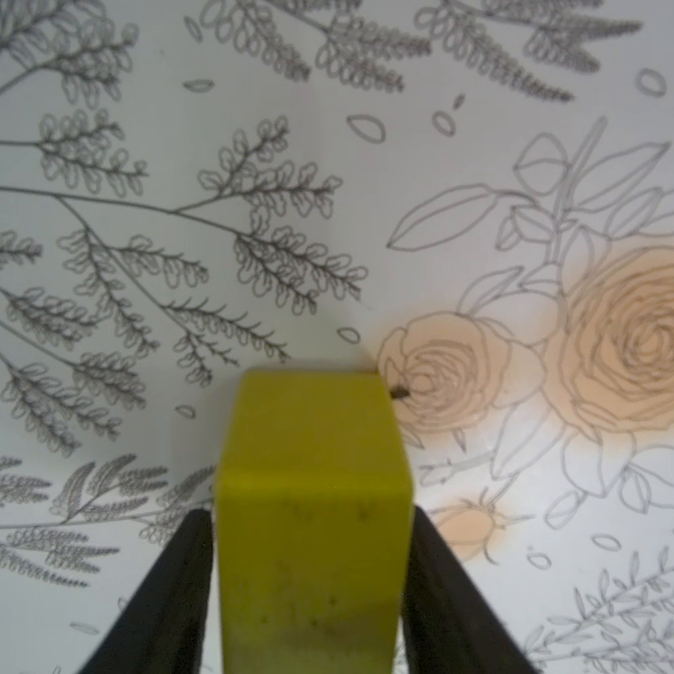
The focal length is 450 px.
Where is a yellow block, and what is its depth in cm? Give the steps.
Position in the image: (311, 483)
Endpoints: (216, 524), (411, 524)
Size in the image = 411 − 216 = 195 px
True size ≈ 2.9 cm
Depth = focal length × true size / size in the image = 450 × 2.9 / 195 = 6.7 cm
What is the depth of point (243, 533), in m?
0.068
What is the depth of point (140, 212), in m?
0.083
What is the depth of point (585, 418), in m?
0.095
